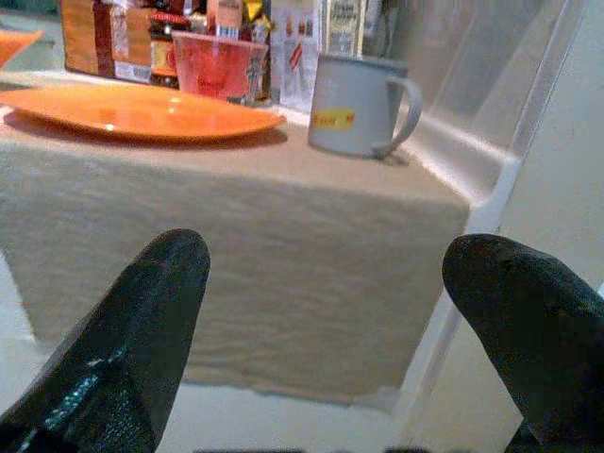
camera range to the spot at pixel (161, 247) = 9 cm.
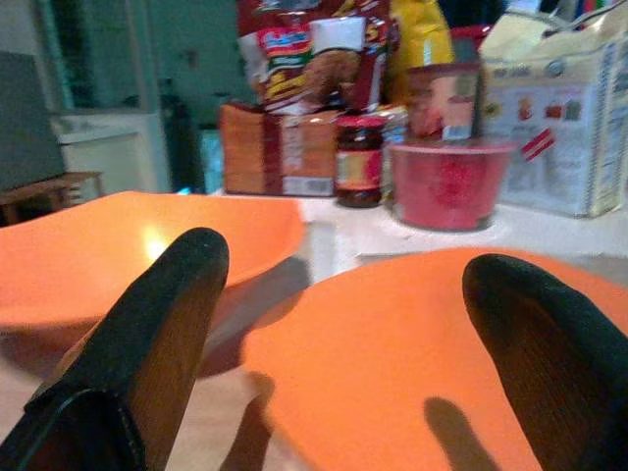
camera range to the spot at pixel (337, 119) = 49 cm.
